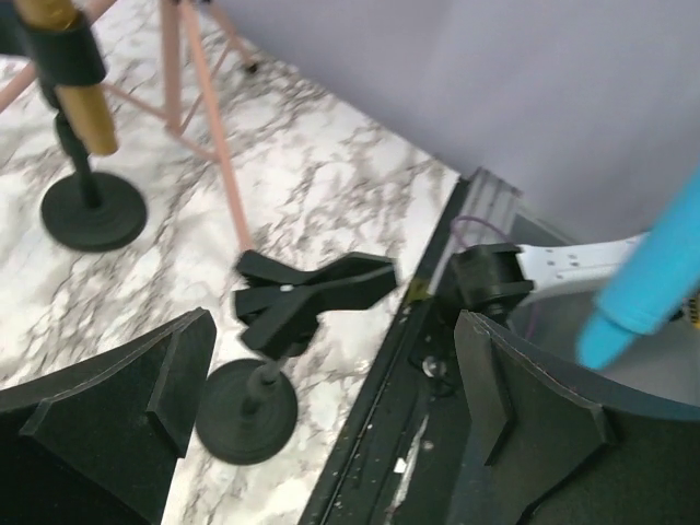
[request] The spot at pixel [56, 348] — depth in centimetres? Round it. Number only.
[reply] 43
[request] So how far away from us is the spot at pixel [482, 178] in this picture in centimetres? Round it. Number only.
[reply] 77
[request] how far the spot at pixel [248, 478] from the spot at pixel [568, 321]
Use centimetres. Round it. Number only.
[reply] 52
